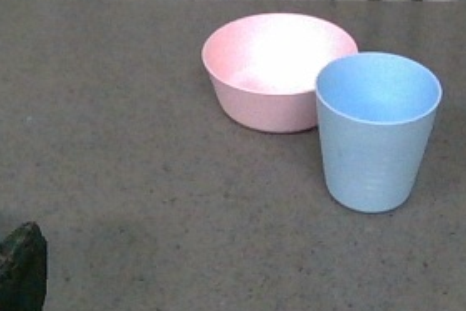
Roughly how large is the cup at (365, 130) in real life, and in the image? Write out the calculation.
Actual span ≈ 10.2 cm
Opposite edges: (344, 205), (389, 53)
Span in the image = √((389 − 344)² + (205 − 53)²) = 159 px
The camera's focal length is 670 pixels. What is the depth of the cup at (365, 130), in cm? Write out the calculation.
Depth = focal length × actual span ÷ span in the image = 670 × 10.2 ÷ 159 = 43.0 cm
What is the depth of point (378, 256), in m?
0.39
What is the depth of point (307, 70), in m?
0.55
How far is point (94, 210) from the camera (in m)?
0.43
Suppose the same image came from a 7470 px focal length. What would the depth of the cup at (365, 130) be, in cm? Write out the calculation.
Depth = focal length × actual span ÷ span in the image = 7470 × 10.2 ÷ 159 = 479.2 cm
